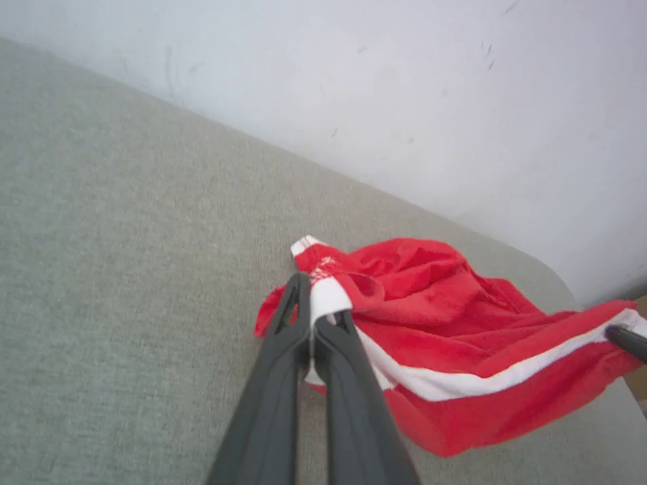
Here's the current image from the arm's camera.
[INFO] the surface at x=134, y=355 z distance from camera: 19 cm
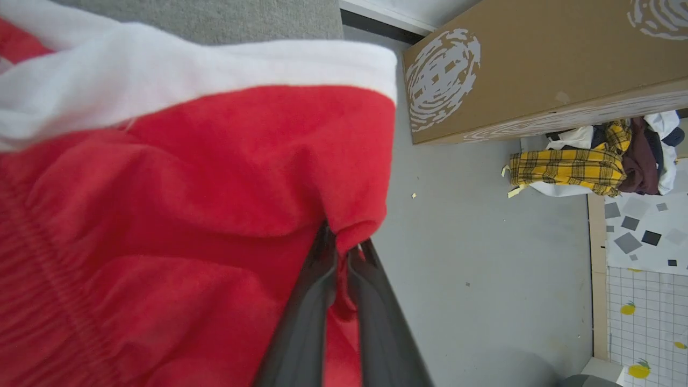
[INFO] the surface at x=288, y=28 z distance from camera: 17 cm
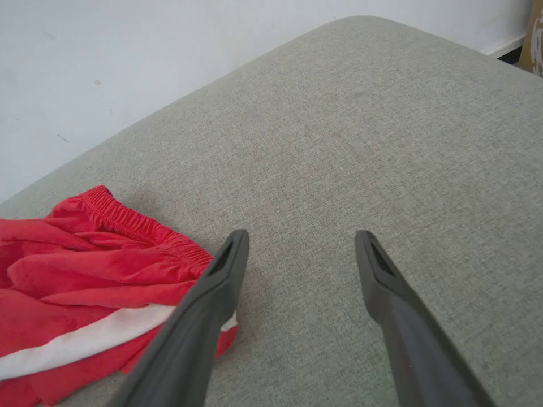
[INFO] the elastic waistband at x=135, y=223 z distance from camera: 22 cm
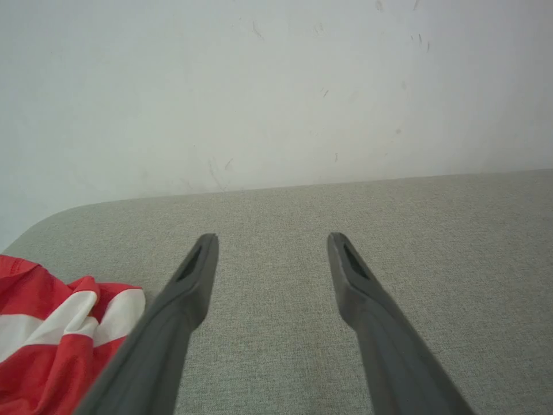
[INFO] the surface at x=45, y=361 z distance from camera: 20 cm
